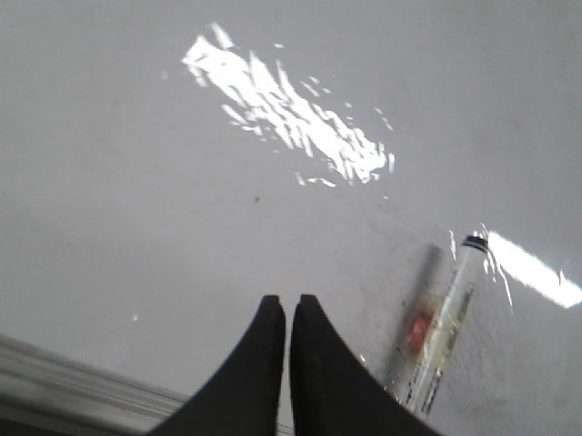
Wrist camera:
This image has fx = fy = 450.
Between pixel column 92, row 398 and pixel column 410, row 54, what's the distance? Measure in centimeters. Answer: In the real scene, pixel column 92, row 398 and pixel column 410, row 54 are separated by 25.2 centimeters, point to point.
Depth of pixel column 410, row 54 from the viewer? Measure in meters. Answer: The camera is separated from pixel column 410, row 54 by 0.283 meters.
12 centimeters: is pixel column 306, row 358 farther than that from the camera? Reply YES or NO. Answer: NO.
